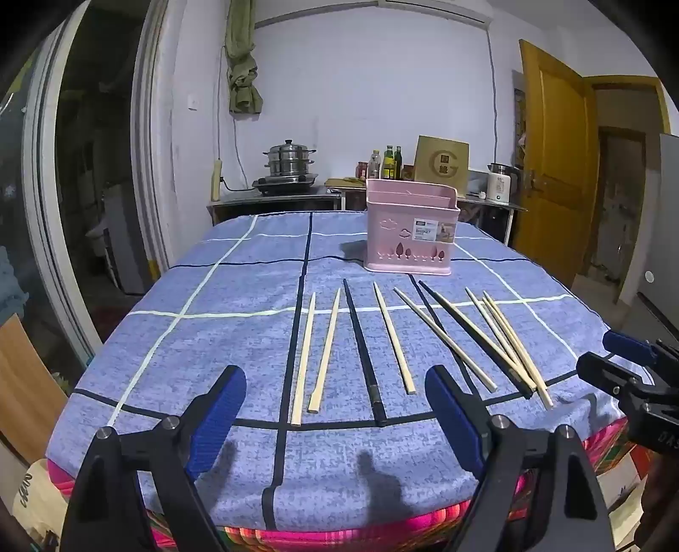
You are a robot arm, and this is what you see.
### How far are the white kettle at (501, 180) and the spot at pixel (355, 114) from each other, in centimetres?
100.7 cm

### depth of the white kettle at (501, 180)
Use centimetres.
113.9 cm

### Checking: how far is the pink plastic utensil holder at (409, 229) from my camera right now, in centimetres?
37.5 cm

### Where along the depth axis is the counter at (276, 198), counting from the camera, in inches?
48.7 in

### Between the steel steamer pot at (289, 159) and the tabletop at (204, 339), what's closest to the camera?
the tabletop

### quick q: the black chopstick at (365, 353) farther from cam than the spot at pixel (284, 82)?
no

